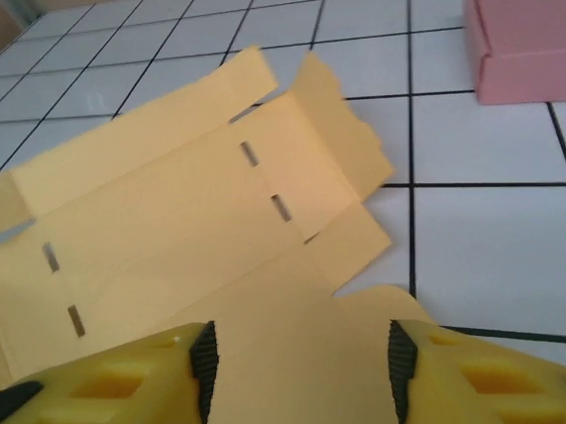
Q: Starting from the centre of the picture, which direction leads toward the paper box at (173, 203), right or left?
A) left
B) right
A: A
Q: If the camera were level and pointing due south, would the paper box at (173, 203) be toward the west or east?
A) east
B) west
A: A
